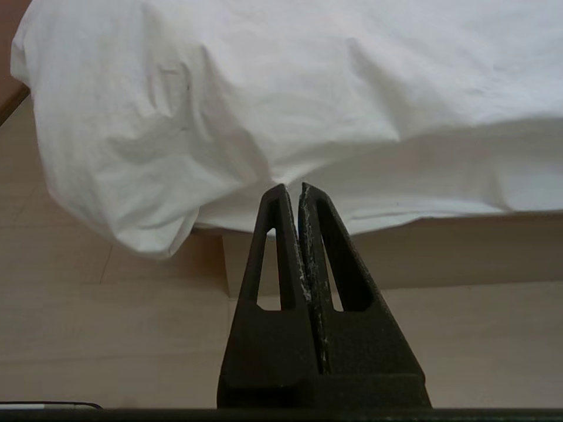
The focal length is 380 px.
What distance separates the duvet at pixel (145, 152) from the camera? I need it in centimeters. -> about 47.2 cm
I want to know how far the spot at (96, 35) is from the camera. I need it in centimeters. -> about 44.5 cm
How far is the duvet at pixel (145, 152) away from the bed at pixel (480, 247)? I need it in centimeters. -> about 68.8 cm
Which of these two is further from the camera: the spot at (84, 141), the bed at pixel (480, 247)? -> the bed at pixel (480, 247)
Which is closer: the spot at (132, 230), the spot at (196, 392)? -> the spot at (132, 230)
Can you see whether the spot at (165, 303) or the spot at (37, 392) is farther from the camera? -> the spot at (165, 303)
